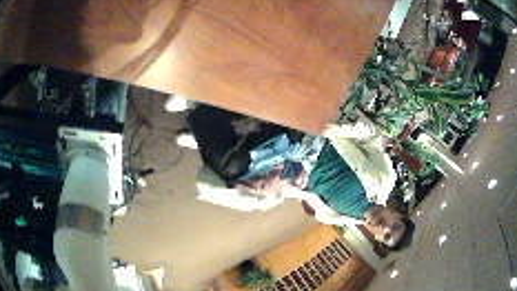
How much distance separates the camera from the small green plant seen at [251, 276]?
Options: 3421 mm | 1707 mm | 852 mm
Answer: 3421 mm
